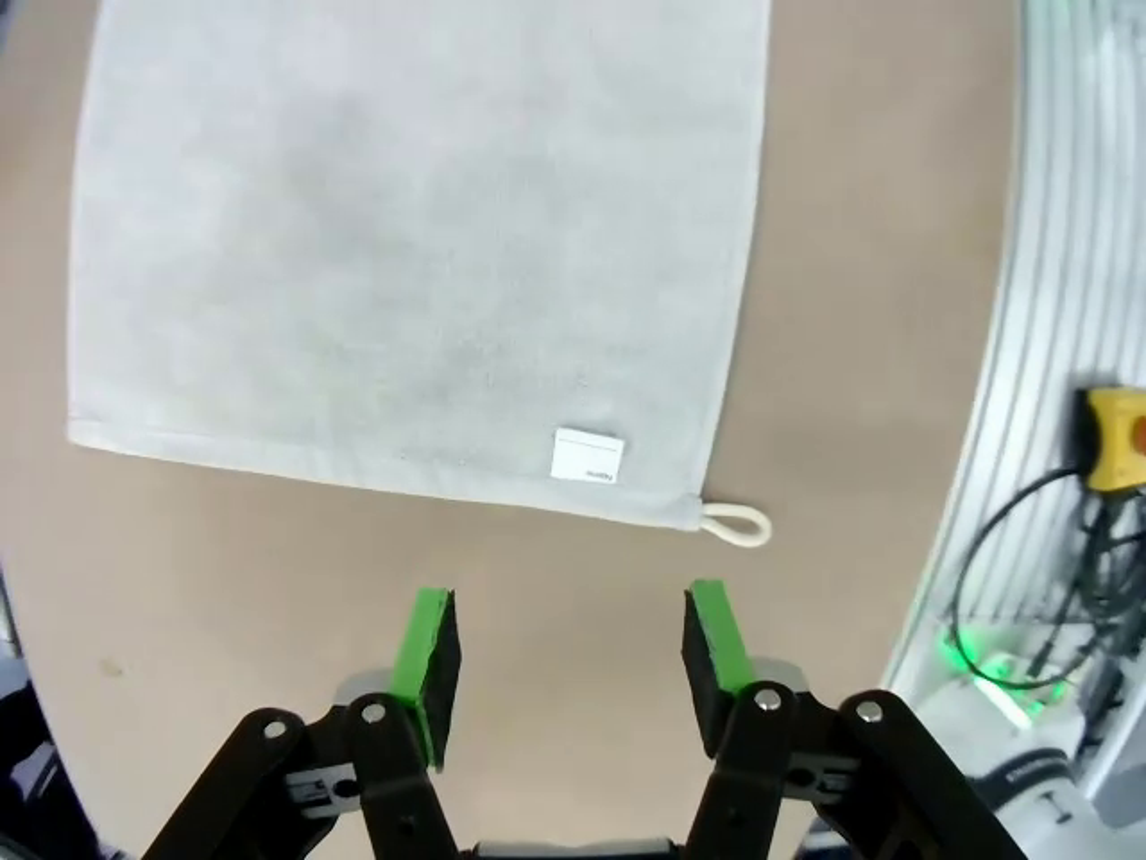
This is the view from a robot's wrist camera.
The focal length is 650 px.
is a 0.07 meters opening between the fingers too small for the small white label? True or false? False
From the white towel at (396, 242), which vertical direction in the image leads to the small white label? Say up or down. Down
If the white towel at (396, 242) were picked up and set down at the small white label, which way would it have moved across the image: left or right? Right
